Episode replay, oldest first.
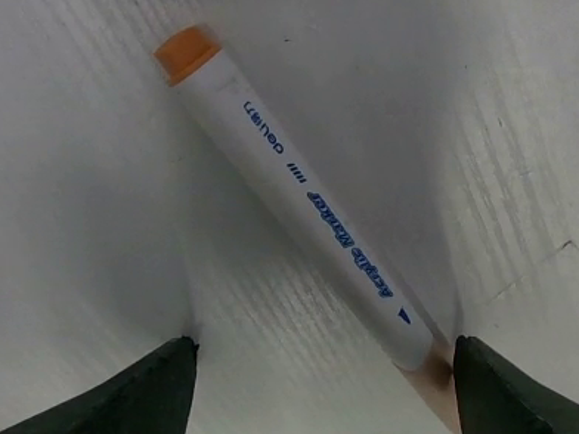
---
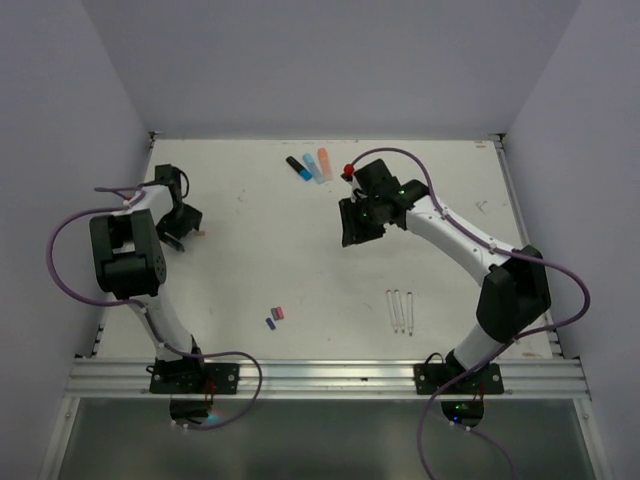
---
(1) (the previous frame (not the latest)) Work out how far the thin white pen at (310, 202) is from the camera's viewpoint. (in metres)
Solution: around 0.126 metres
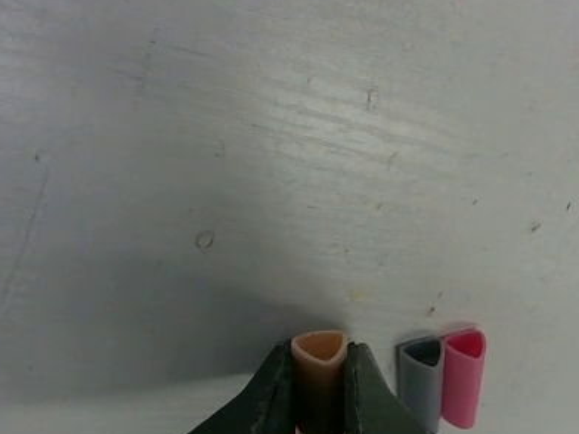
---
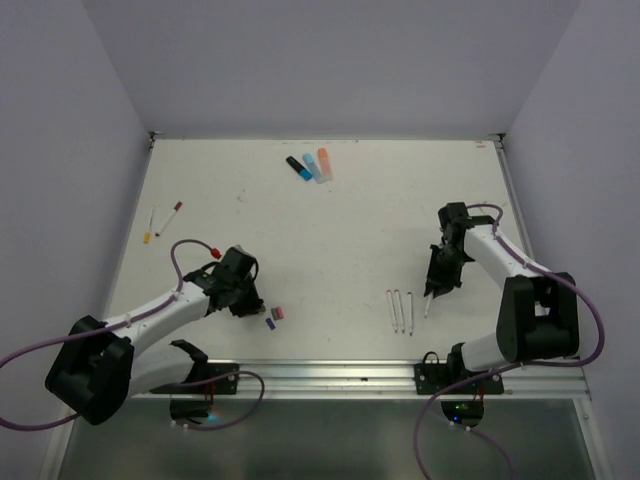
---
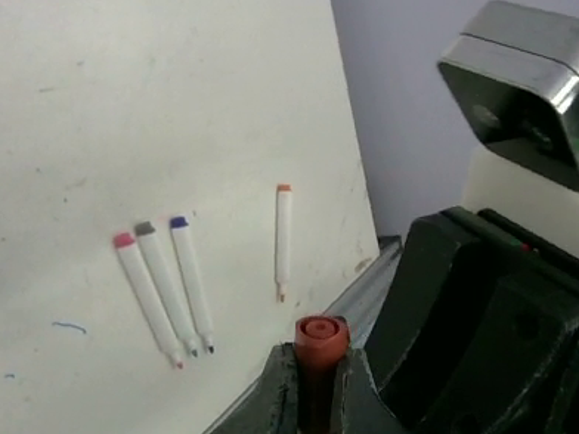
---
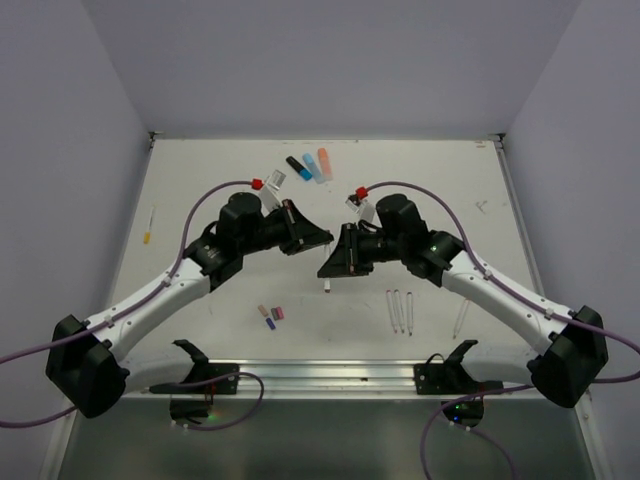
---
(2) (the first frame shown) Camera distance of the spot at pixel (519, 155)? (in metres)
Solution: around 0.124 metres
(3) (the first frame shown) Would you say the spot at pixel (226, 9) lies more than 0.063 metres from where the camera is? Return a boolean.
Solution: true
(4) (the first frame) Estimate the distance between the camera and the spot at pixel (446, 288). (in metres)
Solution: around 0.139 metres
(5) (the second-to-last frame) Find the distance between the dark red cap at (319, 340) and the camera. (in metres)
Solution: around 0.126 metres
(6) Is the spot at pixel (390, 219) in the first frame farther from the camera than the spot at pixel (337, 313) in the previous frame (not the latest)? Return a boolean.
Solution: false
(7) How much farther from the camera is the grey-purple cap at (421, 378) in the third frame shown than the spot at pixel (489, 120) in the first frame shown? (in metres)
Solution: 0.031 metres
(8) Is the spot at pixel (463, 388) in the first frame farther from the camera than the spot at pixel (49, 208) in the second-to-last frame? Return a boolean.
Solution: false
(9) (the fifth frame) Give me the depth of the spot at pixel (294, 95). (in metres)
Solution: around 0.602 metres
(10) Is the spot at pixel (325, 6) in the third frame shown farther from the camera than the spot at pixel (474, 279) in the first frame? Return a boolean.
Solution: false
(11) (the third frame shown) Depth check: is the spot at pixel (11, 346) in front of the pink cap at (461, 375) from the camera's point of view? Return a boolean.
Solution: true
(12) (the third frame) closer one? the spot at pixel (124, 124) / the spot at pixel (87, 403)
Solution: the spot at pixel (124, 124)
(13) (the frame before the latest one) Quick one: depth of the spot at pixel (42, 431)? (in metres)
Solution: around 0.350 metres
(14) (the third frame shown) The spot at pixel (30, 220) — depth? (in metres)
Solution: around 0.121 metres
